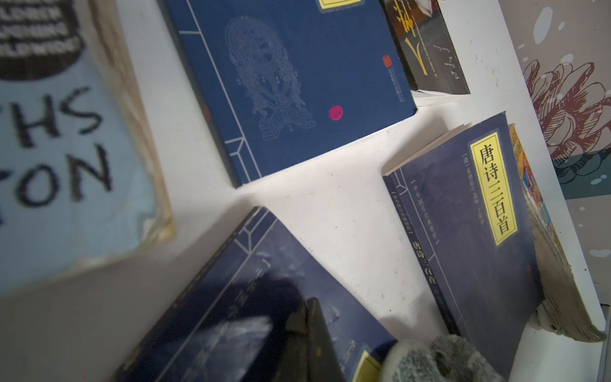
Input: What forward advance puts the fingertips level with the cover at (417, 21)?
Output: 18.4 centimeters.
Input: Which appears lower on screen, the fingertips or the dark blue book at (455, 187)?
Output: The fingertips.
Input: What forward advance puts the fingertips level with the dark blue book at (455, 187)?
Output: 9.4 centimeters.
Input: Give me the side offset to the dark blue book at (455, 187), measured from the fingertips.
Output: Right 12.4 centimeters.
